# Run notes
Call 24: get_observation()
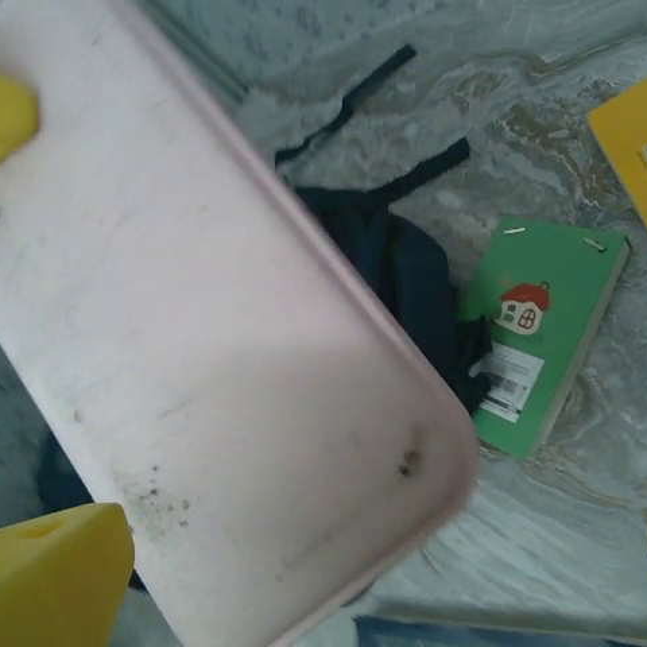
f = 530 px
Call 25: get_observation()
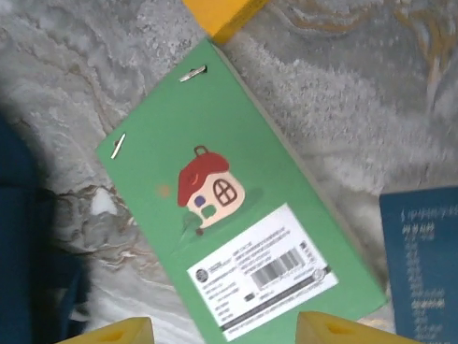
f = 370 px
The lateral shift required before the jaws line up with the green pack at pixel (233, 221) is 5 mm to the right.
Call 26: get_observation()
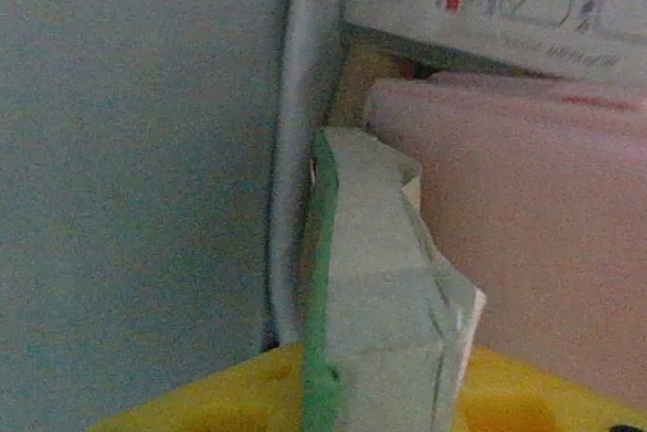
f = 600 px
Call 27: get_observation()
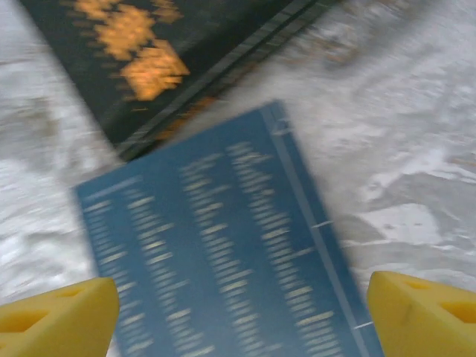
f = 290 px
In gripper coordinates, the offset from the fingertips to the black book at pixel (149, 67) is 51 mm to the left, 58 mm up and 100 mm forward.
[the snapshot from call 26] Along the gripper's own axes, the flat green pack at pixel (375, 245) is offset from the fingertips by 1 mm to the right, 31 mm up and 10 mm back.
